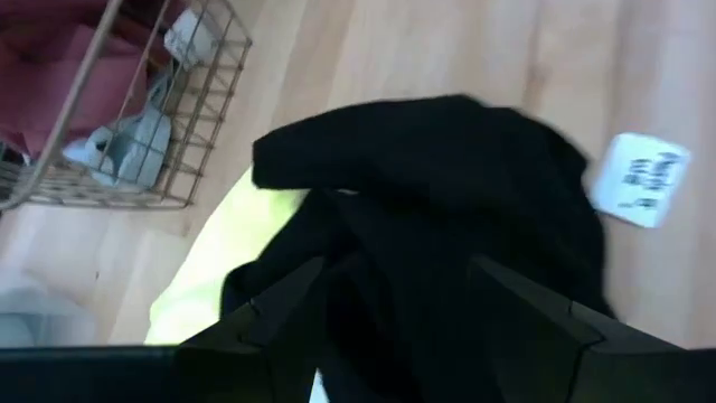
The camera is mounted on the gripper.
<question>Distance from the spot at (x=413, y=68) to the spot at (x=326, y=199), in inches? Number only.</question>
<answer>6.2</answer>
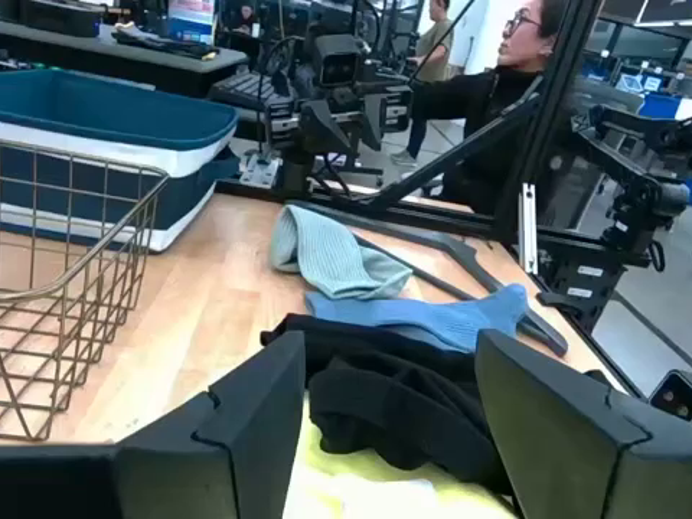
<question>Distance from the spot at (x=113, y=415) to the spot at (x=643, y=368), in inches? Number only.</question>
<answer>101.2</answer>
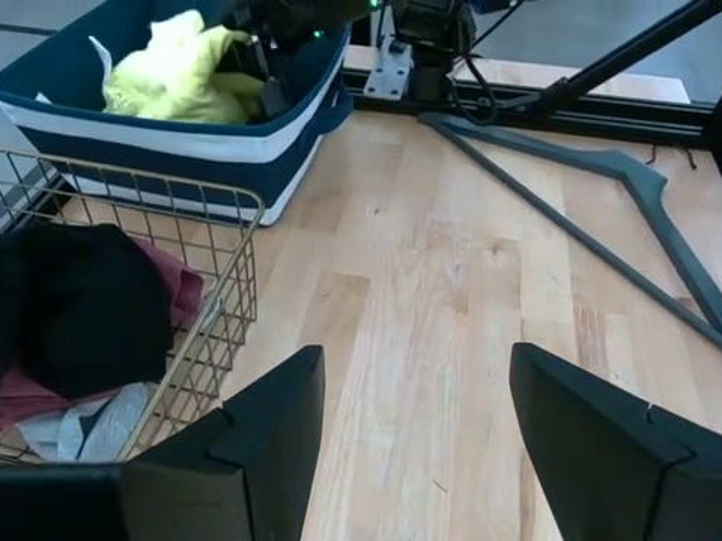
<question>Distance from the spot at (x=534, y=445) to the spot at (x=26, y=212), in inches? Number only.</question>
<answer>21.9</answer>
